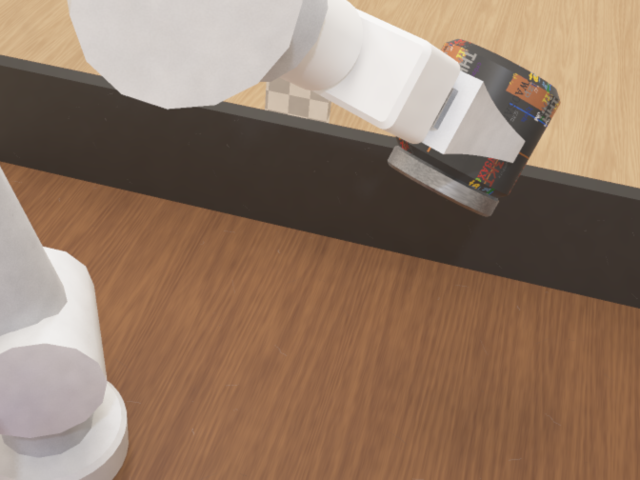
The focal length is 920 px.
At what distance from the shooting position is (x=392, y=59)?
1.524 ft

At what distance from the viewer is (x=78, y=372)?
0.605 meters

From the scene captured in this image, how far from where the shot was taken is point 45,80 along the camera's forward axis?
3.040 ft

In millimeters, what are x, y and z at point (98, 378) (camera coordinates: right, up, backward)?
(-149, -93, -613)

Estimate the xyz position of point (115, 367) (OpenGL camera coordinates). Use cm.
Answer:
(-17.7, -11.0, -79.0)

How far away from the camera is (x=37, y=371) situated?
59.4 cm

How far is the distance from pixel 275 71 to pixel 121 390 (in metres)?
0.419

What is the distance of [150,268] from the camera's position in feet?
2.932

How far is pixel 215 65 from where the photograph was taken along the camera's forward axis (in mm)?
377

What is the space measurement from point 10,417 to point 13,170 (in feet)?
1.481

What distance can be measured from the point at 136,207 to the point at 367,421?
35.9 centimetres

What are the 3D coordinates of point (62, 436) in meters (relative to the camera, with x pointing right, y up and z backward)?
(-0.188, -0.143, -0.664)

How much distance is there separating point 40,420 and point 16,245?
0.444 feet

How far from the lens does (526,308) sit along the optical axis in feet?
2.936

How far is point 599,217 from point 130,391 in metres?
0.454

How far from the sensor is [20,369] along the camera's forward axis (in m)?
0.588

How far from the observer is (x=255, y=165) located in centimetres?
92.3
